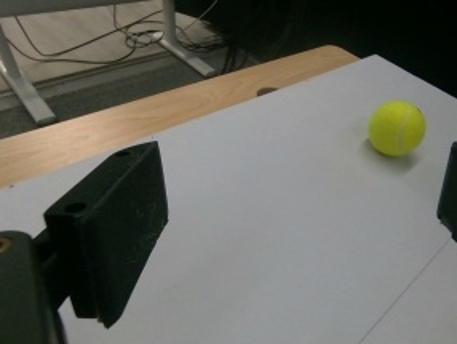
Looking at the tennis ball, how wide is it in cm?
6.3 centimetres.

